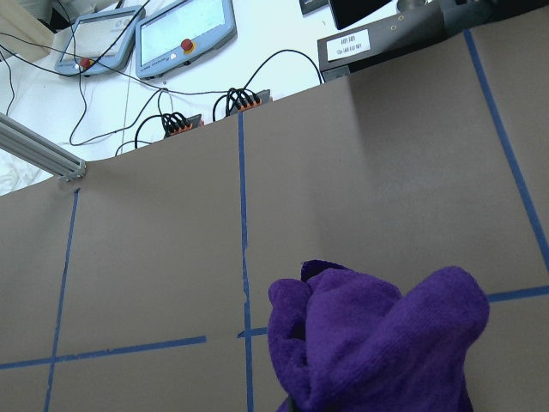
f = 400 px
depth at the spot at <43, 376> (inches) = 27.9
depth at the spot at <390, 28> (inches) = 28.6
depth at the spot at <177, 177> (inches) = 29.8
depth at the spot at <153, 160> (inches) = 31.5
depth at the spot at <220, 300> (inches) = 24.6
